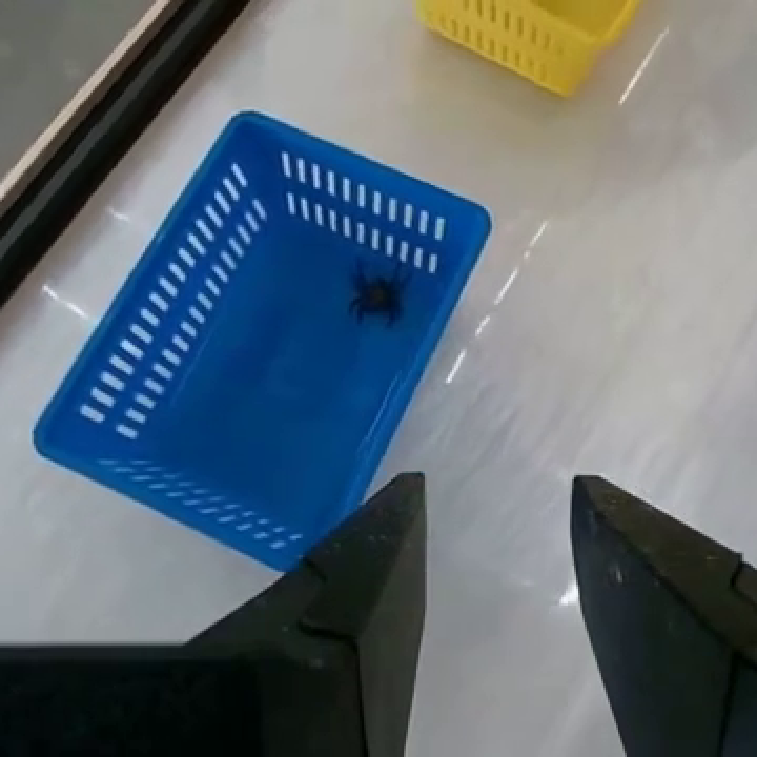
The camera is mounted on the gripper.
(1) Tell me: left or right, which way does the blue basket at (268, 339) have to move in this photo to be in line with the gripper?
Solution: right
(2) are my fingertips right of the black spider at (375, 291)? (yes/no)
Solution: yes
